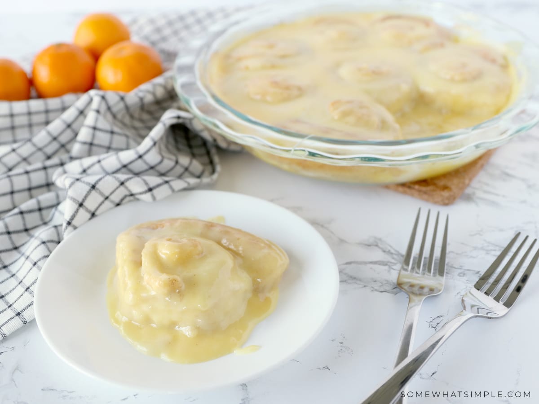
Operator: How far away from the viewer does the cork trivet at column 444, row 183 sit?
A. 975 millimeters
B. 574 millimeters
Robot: B
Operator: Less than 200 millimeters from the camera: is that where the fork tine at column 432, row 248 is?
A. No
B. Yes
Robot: A
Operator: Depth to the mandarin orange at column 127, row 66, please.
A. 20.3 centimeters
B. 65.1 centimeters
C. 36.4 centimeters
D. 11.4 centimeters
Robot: B
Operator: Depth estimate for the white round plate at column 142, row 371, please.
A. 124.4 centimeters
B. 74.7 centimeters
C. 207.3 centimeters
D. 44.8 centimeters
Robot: D
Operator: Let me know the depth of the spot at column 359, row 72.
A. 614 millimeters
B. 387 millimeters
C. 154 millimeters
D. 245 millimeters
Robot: A
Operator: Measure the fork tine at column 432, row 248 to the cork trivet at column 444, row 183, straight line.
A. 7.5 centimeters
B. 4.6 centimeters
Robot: A
